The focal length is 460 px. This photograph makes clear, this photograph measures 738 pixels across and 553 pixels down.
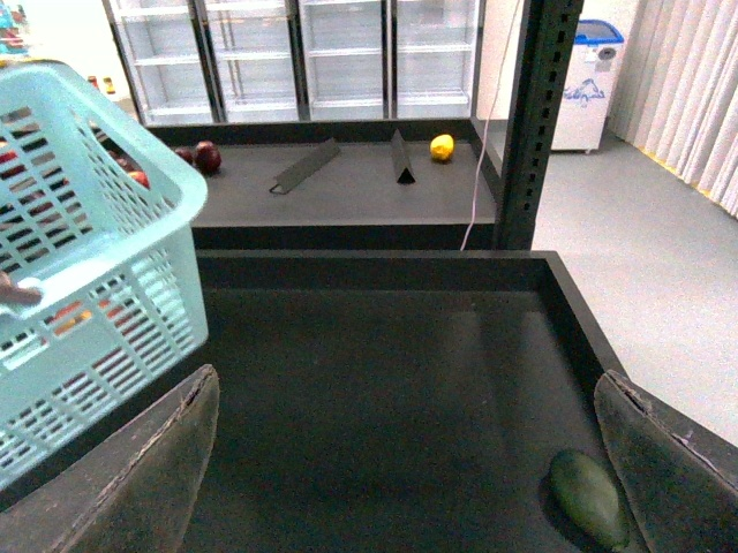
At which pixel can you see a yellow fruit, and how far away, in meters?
(442, 146), 1.319 meters

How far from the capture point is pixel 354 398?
618mm

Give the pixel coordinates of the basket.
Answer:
(92,265)

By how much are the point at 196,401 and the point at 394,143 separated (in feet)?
4.61

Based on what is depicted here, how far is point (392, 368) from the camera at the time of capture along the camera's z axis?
66.6 cm

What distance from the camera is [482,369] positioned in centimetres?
65.9

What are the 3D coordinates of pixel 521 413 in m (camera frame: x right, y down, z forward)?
(0.196, 0.169, 0.590)

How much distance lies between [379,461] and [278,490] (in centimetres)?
11.8

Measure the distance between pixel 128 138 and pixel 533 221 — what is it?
645 millimetres

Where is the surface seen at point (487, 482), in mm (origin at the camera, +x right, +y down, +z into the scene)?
(130, 222, 506)

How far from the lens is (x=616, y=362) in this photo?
1.916ft

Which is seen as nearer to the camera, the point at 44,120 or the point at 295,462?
the point at 44,120

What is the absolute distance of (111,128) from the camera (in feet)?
1.16

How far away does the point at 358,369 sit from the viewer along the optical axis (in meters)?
0.67

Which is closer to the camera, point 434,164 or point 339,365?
point 339,365

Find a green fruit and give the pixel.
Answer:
(588, 498)

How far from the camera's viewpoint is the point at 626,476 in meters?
0.09

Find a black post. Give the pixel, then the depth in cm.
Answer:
(536,115), 67.5 cm

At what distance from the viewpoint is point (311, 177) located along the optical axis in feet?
4.17

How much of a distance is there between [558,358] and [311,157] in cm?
94.8

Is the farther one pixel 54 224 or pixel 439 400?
pixel 439 400
